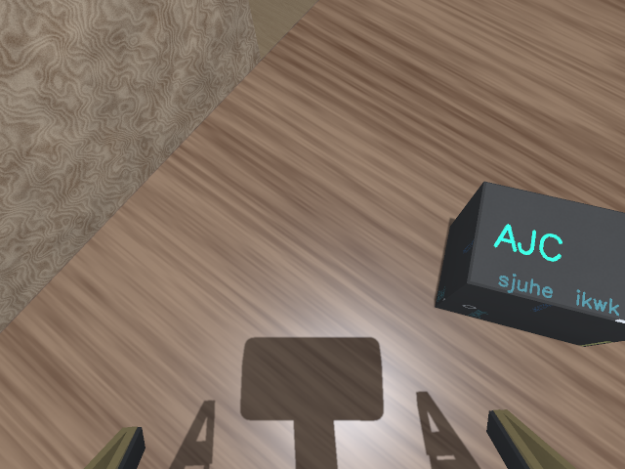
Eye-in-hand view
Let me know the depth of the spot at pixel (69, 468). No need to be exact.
Roughly 18 cm.
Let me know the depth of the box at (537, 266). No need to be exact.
Roughly 15 cm.
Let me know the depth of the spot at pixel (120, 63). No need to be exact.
Roughly 43 cm.
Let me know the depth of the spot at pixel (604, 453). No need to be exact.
Roughly 17 cm.
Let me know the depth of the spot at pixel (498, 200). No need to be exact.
Roughly 16 cm.
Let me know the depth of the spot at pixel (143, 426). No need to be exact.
Roughly 18 cm.
